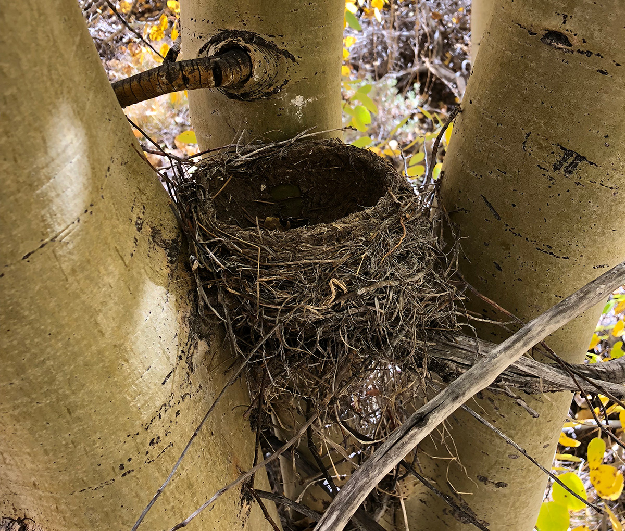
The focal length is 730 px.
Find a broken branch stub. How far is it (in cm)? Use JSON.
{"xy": [216, 70], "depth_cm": 41.7}
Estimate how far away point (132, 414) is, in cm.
34.8
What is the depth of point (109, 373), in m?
0.337
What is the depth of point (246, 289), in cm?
40.8
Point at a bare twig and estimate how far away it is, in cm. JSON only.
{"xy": [529, 456], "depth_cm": 40.7}
